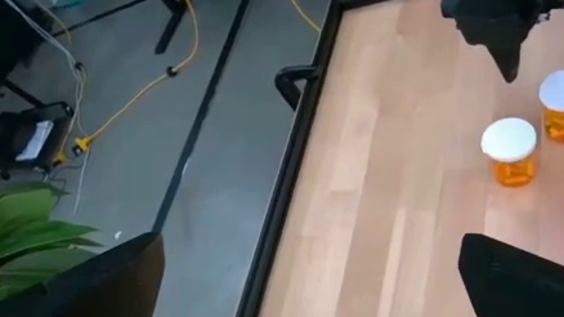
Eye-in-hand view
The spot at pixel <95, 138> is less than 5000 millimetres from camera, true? yes
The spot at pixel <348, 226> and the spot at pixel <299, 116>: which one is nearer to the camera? the spot at pixel <348, 226>
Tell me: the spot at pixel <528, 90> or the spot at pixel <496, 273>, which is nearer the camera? the spot at pixel <496, 273>
